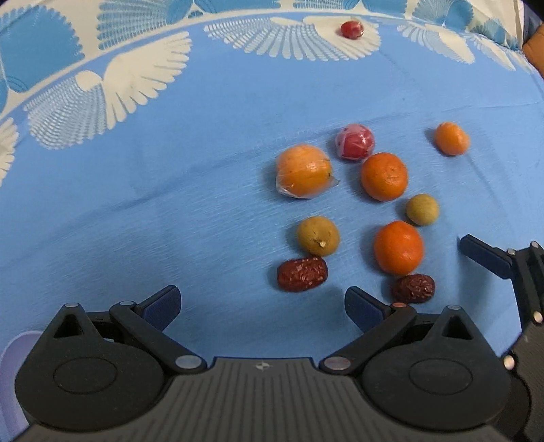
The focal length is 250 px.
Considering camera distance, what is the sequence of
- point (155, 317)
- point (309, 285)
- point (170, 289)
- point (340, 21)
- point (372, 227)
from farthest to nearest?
point (340, 21) → point (372, 227) → point (309, 285) → point (170, 289) → point (155, 317)

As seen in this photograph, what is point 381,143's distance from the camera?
0.201 meters

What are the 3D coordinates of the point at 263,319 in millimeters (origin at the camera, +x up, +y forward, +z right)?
(-58, 153, -1)

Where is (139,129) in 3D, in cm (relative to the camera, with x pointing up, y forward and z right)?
(9.6, 21.5, -12.4)

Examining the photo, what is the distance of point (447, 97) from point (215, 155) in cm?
30.4

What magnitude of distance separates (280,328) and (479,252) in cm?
16.5

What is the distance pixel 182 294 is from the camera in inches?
6.29

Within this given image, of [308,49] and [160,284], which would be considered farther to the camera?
[308,49]

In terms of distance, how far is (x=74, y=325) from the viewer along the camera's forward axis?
7.3 centimetres

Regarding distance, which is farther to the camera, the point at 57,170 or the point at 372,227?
the point at 57,170

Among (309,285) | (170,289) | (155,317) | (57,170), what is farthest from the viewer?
(57,170)

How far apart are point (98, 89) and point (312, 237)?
32.3 centimetres

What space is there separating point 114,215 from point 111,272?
0.048m

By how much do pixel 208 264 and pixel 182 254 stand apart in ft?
0.068

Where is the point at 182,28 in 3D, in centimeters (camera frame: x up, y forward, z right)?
(28.5, 26.5, -11.9)

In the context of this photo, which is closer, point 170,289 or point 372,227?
point 170,289

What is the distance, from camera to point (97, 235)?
17.7 cm

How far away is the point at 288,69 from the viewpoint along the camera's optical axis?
9.52 inches

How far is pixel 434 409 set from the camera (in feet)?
0.116

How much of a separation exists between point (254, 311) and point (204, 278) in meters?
0.040

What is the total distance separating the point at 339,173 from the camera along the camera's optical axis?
0.623 ft

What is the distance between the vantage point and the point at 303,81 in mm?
234

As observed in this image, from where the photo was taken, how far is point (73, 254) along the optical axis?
17.1cm
